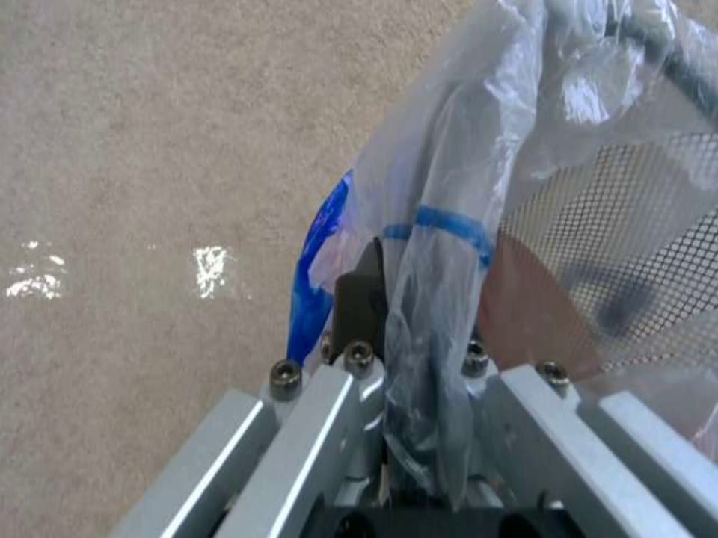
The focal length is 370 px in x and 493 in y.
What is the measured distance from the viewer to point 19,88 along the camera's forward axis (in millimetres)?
377

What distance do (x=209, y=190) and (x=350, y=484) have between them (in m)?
0.36

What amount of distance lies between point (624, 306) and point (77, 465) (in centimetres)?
42.9

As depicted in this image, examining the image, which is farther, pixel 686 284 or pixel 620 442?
pixel 686 284

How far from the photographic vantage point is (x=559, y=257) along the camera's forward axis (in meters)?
0.20

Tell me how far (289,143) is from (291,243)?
3.70 inches

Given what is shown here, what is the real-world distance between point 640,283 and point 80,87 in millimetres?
514

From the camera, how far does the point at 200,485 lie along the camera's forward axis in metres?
0.06

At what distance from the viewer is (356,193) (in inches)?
5.66

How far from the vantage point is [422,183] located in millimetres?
107

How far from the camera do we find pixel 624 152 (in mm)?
154

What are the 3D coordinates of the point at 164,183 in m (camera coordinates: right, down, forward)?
(-0.210, -0.066, 0.388)

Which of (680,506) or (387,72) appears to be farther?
(387,72)

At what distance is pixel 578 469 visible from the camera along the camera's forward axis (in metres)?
0.06

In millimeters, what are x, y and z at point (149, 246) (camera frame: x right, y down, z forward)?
(-216, -15, 371)

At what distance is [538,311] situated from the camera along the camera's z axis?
214 millimetres

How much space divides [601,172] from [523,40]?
0.09 meters

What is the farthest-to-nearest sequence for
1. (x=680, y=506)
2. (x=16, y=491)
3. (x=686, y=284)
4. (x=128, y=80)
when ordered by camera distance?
(x=128, y=80)
(x=16, y=491)
(x=686, y=284)
(x=680, y=506)

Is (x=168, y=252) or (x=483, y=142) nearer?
(x=483, y=142)

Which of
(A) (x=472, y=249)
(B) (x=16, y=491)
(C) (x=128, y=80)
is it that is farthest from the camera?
(C) (x=128, y=80)

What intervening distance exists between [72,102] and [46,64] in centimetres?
4.4

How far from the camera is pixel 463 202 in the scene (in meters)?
0.09

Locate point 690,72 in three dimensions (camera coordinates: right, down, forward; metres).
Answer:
(0.119, -0.052, 0.131)
